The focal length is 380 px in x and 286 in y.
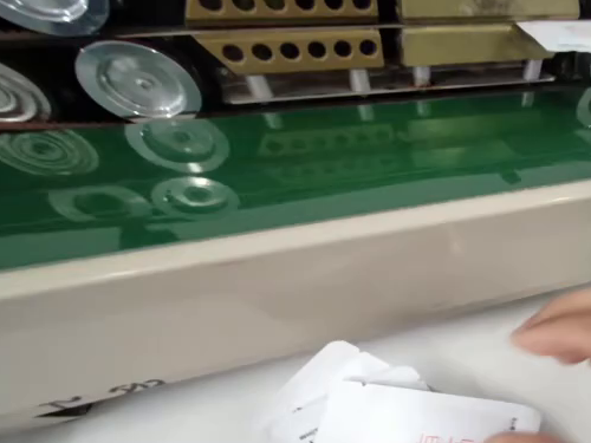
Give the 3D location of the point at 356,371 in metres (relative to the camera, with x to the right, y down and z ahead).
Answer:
(0.021, 0.080, 0.148)

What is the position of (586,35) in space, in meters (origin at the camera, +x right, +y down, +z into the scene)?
(0.153, -0.138, 0.196)

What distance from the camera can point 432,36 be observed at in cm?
24.0

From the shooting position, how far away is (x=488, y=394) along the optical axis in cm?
19.1

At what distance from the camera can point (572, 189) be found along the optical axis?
14.3 cm

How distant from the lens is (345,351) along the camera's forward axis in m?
0.151

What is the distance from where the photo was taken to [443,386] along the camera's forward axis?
0.203 meters

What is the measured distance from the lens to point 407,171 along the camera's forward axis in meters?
0.300

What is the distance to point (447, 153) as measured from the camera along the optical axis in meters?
0.293

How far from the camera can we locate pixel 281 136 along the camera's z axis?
0.288m

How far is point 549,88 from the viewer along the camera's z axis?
0.266 m
